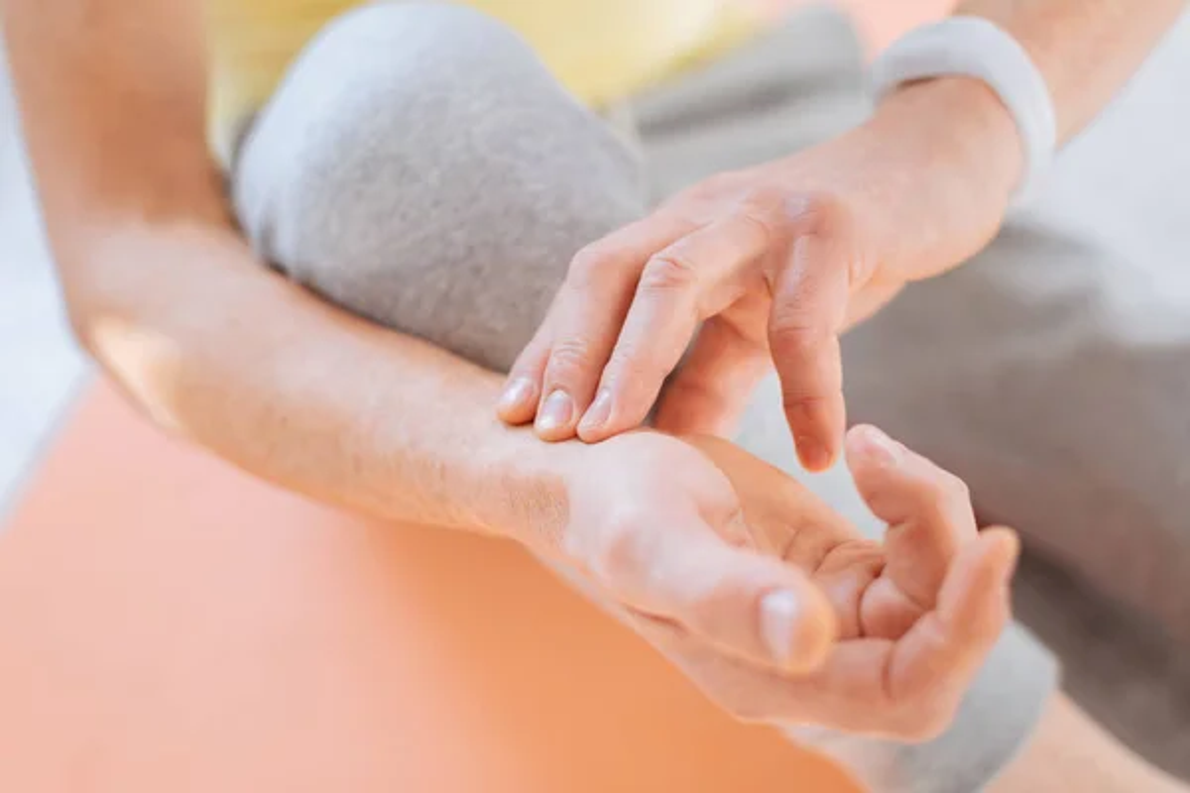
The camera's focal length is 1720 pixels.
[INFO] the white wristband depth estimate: 0.604 meters
